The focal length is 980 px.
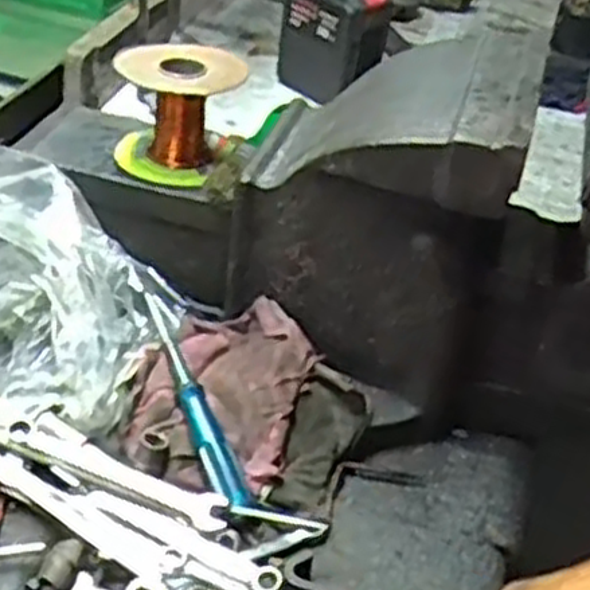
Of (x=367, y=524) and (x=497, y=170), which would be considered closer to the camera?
(x=497, y=170)

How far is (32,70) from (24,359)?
685 mm

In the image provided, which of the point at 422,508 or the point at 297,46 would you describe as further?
the point at 297,46

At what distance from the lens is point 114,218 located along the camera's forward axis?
2.438ft

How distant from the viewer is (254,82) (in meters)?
1.167

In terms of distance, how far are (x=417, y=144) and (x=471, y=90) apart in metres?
0.076

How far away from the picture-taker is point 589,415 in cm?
74.5

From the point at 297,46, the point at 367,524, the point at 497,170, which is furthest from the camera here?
the point at 297,46

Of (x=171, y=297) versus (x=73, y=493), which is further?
(x=171, y=297)

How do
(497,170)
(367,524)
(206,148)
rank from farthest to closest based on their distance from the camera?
(206,148)
(367,524)
(497,170)

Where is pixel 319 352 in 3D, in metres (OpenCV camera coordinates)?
(0.018, 0.044, 0.740)

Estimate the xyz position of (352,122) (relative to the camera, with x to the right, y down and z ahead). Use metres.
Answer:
(0.039, -0.117, 0.666)

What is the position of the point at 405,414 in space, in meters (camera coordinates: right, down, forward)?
(0.082, 0.089, 0.727)

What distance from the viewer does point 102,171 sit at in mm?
740

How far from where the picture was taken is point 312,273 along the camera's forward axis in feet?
2.334

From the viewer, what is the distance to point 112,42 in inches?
42.03

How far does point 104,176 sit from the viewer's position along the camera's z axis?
0.736m

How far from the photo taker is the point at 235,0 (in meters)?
1.396

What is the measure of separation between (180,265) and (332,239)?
5.28 inches

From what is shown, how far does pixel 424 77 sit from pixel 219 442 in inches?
11.68

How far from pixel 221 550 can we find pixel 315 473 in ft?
0.317

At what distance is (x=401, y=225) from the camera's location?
2.171 feet

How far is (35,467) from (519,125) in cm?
39.1
